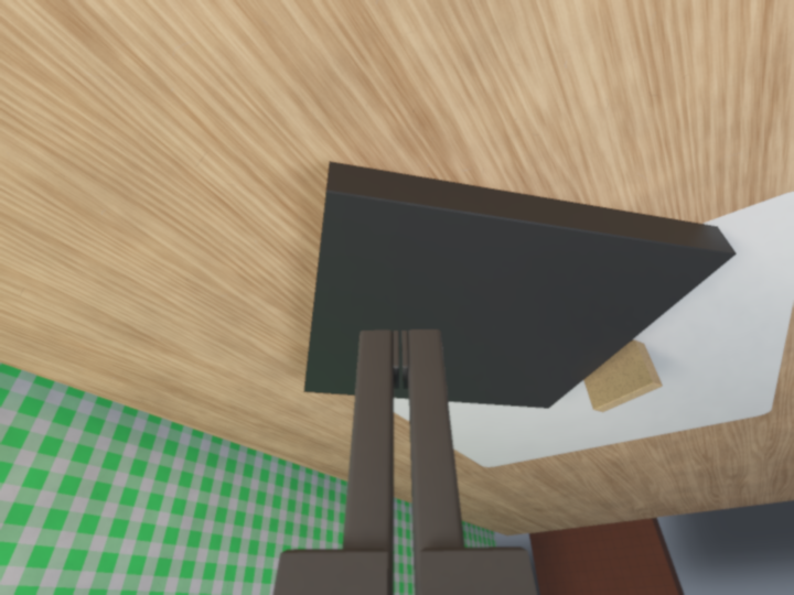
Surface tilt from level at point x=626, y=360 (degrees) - 90 deg
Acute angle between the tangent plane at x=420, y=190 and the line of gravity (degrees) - 0 deg
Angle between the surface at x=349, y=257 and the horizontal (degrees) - 0 deg
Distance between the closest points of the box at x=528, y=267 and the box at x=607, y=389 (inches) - 0.7 inches
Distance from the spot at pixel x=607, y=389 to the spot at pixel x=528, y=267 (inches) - 8.0 inches
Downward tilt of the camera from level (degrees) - 38 deg
